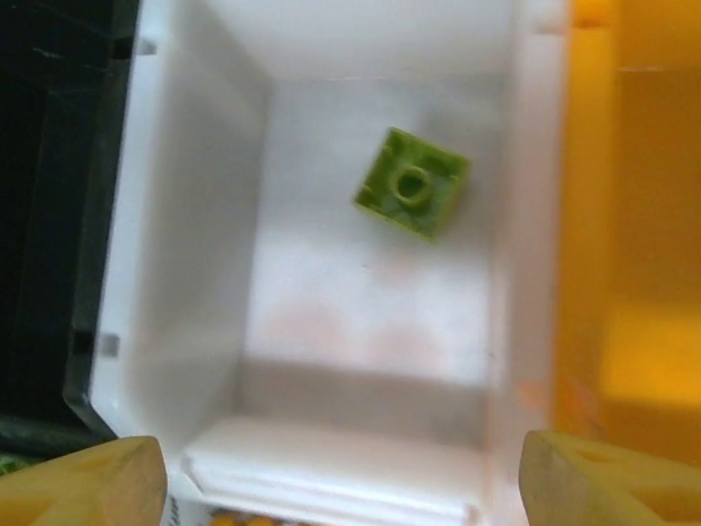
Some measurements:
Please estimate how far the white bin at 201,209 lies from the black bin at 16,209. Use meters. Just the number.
0.127
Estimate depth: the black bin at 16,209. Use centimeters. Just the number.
23.9
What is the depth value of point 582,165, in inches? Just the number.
4.7
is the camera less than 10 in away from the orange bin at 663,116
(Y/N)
Y
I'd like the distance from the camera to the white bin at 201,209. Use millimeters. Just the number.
172
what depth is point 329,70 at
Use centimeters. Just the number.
21.4
